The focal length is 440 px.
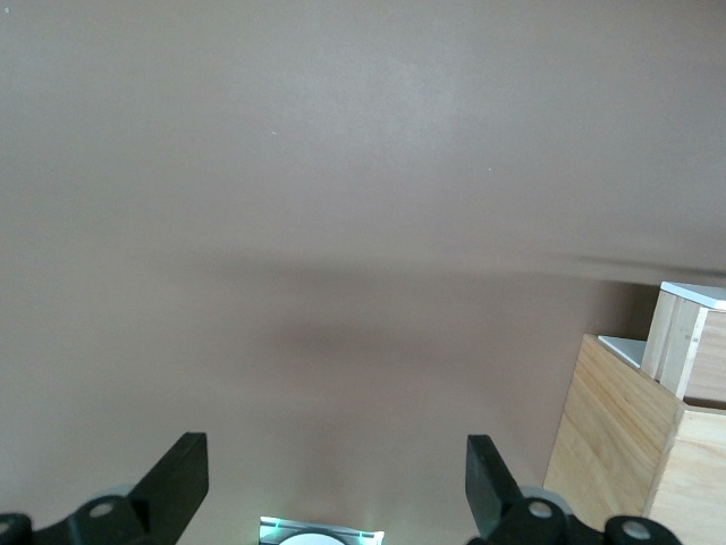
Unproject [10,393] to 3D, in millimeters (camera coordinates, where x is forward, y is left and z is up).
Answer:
(641, 523, -170)

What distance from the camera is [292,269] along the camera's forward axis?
593mm

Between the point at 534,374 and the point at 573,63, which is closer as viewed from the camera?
the point at 573,63

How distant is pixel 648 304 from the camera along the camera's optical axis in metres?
0.602

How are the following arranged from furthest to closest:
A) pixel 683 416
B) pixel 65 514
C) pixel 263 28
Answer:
pixel 65 514 → pixel 263 28 → pixel 683 416

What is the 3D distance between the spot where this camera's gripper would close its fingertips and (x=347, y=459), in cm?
54.5

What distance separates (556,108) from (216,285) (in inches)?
19.50

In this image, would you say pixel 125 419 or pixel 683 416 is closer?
pixel 683 416

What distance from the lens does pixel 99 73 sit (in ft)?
1.745

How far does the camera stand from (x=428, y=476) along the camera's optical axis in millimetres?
672

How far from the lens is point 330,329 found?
61.4cm

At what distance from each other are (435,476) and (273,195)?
1.573 ft

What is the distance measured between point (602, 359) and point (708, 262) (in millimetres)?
204

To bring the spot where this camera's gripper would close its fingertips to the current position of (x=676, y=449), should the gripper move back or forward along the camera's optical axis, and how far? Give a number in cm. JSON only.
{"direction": "forward", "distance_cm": 25.3}

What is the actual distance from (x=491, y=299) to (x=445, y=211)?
0.137 m

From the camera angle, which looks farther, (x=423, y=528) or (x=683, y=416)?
(x=423, y=528)

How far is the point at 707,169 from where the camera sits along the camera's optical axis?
55.7cm

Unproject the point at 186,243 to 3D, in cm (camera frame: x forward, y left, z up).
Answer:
(58.4, 24.0, 4.5)

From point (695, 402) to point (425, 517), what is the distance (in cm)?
42.9

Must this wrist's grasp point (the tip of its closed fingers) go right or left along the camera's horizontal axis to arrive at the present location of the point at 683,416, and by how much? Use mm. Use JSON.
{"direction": "right", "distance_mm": 309}

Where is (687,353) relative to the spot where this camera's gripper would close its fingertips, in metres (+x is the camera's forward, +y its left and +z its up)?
(0.264, -0.327, -0.013)

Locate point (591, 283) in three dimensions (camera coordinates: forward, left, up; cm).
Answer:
(59.6, -30.6, -0.8)

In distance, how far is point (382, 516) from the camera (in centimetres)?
69.1

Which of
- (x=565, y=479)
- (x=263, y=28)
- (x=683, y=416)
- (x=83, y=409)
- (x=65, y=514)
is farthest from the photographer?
(x=65, y=514)

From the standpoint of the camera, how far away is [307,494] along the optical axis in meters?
0.683

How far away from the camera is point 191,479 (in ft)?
0.448

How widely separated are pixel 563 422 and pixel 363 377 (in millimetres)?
295
